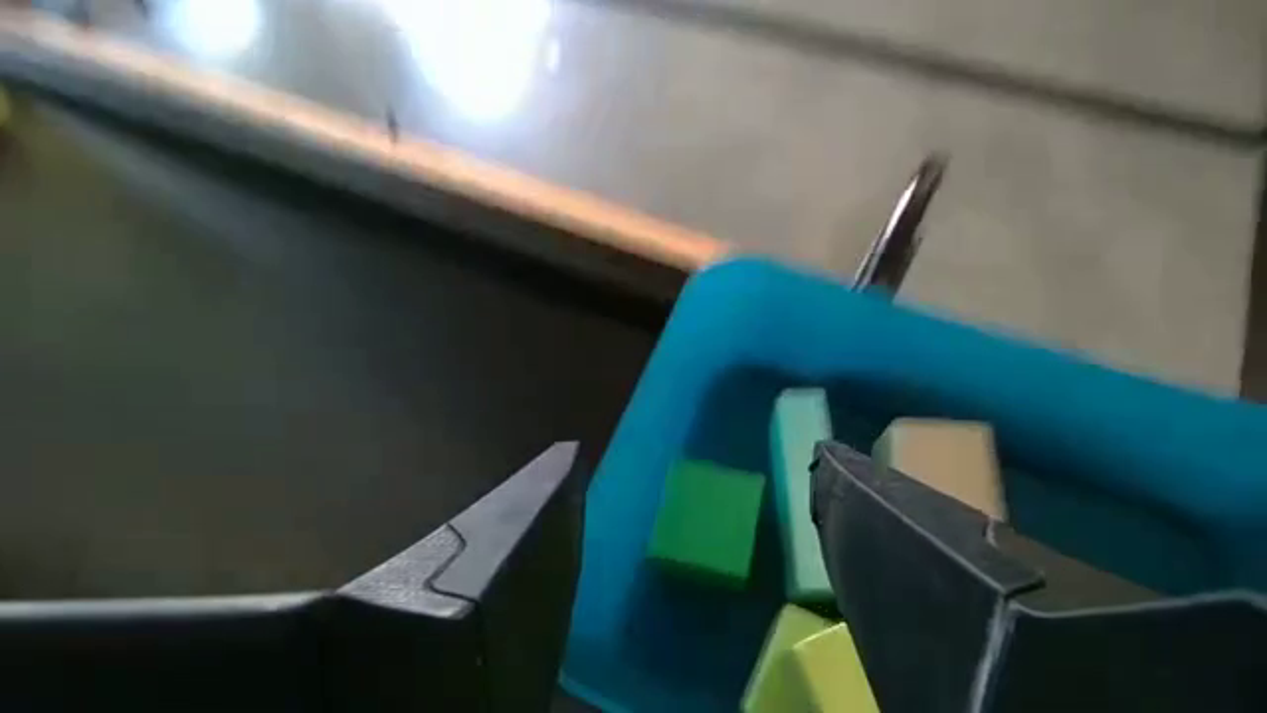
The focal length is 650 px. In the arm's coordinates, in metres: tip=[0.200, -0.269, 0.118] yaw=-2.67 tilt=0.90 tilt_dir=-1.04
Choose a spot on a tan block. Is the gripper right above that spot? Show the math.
Tan block: at (937, 462)
Spot straight below the gripper: (707, 582)
Gap right in the image ≈ 0.070 m
Gap up in the image ≈ 0.031 m
Image right, in the arm's axes = (cos(yaw), sin(yaw)) = (cos(-2.67), sin(-2.67)) = (-0.891, -0.454)
Image up, in the arm's axes = (-sin(yaw), cos(yaw)) = (0.454, -0.891)
Move = gap right × image right + gap up × image up = 0.070 × (-0.891, -0.454) + 0.031 × (0.454, -0.891) = (-0.048, -0.059) m
Target = tip + move = (0.200, -0.269) + (-0.048, -0.059) = (0.152, -0.328) m
Distance to move = √((-0.048)² + (-0.059)²) = 0.076 m
Lined up (within 0.02 m)? 0.076 ≥ 0.02, so no
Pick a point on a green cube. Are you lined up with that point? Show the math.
Green cube: at (707, 521)
Spot straight below the gripper: (707, 582)
Gap right in the image ≈ 0.001 m
Gap up in the image ≈ 0.017 m
Image right, in the arm's axes = (cos(yaw), sin(yaw)) = (cos(-2.67), sin(-2.67)) = (-0.891, -0.454)
Image up, in the arm's axes = (-sin(yaw), cos(yaw)) = (0.454, -0.891)
Move = gap right × image right + gap up × image up = 0.001 × (-0.891, -0.454) + 0.017 × (0.454, -0.891) = (0.007, -0.016) m
Target = tip + move = (0.200, -0.269) + (0.007, -0.016) = (0.207, -0.285) m
Distance to move = √(0.007² + (-0.016)²) = 0.017 m
Lined up (within 0.02 m)? 0.017 < 0.02, so yes
